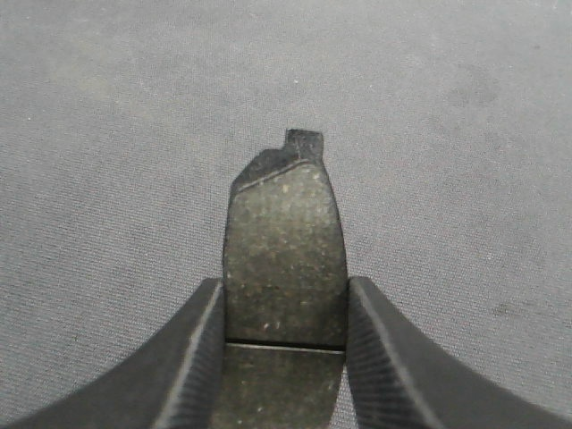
Checking: how far is the spot at pixel 181,268 from my camera right now (millimetres)? A rough figure will do. -> 307
Which is the far one, the spot at pixel 501,263 or the spot at pixel 363,383? -> spot at pixel 501,263
Is the spot at pixel 320,158 more in the foreground than the spot at pixel 60,214? Answer yes or no. -> Yes
Can you tell how far the spot at pixel 488,33 is from the camera (millimetres)? A rough figure will do. -> 468
Please tell me the depth of the spot at pixel 498,285 as seen from the camera. (Unit: millimetres) A rough figure will do. -> 305
Find the distance between the spot at pixel 181,268 and the spot at pixel 320,158. (Unit: millimetres) A rough figure will do. -> 215
